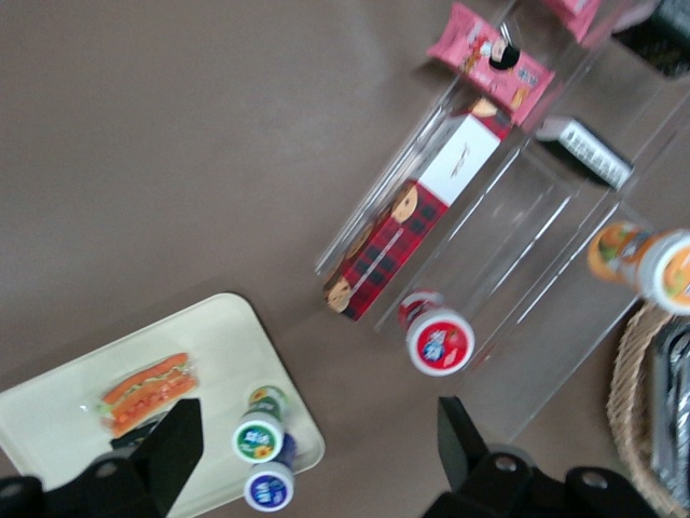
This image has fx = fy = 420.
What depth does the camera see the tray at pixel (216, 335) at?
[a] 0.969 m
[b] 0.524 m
[b] 0.524 m
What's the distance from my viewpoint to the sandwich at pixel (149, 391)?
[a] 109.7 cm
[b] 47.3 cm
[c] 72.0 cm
[b] 47.3 cm
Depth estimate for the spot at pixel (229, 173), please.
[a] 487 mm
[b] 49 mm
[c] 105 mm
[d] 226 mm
[a] 487 mm
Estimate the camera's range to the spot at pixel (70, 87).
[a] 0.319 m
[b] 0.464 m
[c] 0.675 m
[b] 0.464 m
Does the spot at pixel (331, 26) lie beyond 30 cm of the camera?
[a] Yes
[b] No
[a] Yes
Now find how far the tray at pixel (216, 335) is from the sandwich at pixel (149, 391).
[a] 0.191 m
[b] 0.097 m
[b] 0.097 m
